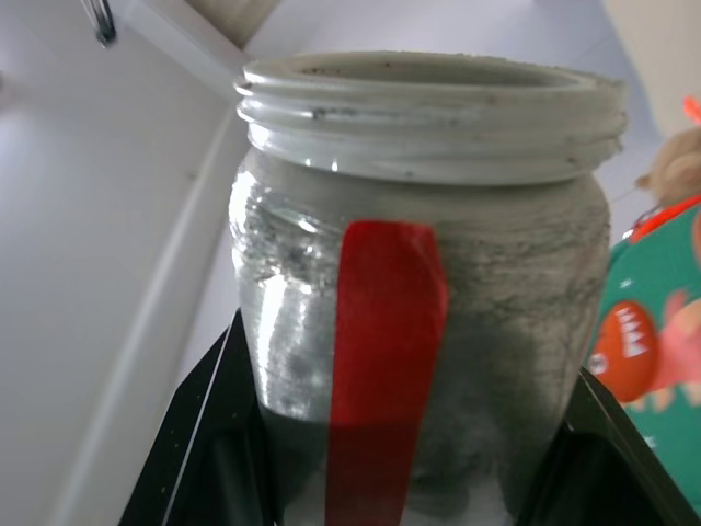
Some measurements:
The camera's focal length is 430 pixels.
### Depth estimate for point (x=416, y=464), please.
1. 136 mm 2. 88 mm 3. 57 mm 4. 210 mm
3

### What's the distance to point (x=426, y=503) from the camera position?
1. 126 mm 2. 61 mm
2

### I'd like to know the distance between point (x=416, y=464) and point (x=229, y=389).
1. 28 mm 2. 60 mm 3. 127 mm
1

